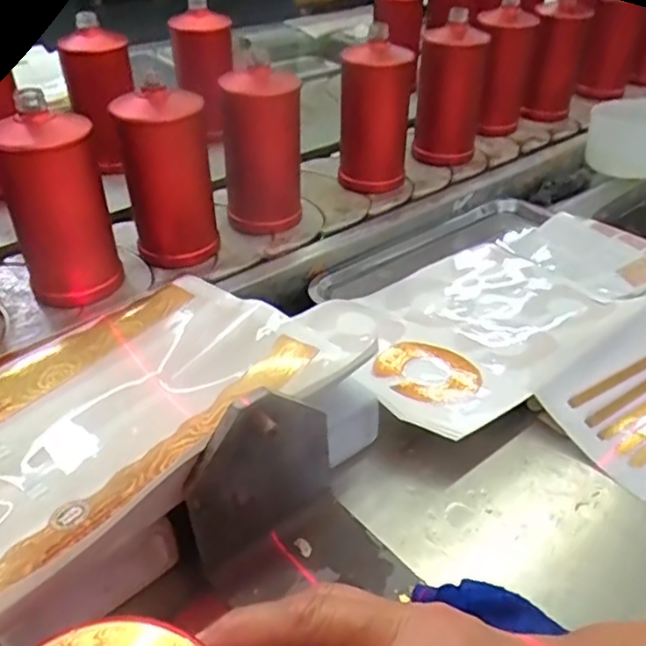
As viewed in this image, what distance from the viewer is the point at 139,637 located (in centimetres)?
19.9

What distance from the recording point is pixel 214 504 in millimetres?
354

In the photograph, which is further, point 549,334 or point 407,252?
point 407,252

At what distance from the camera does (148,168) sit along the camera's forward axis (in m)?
0.606

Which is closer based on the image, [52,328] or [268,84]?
[52,328]

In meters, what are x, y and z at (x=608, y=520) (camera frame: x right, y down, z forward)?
(0.198, 0.137, 0.423)

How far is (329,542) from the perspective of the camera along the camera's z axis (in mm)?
401

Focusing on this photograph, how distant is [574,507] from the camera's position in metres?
0.431

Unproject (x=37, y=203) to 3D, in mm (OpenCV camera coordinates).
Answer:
(-258, -108, 550)

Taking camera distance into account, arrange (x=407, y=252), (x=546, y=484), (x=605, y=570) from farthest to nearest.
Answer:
(x=407, y=252), (x=546, y=484), (x=605, y=570)

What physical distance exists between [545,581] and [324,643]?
0.242 m

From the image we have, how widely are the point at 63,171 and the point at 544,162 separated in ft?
2.082

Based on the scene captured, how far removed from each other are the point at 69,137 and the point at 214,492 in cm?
35.3

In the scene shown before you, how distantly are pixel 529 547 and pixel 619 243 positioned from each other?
1.416 feet

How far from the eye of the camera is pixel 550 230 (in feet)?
2.402

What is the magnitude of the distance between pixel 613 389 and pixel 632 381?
24 mm

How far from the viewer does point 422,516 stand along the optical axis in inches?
16.83

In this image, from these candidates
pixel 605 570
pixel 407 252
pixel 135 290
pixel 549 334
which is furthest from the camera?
pixel 407 252

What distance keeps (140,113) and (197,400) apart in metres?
0.301

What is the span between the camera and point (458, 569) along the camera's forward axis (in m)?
0.397

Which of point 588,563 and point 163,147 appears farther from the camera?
point 163,147

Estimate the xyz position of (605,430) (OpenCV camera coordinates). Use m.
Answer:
(0.221, 0.084, 0.477)

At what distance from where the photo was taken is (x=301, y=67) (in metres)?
1.608
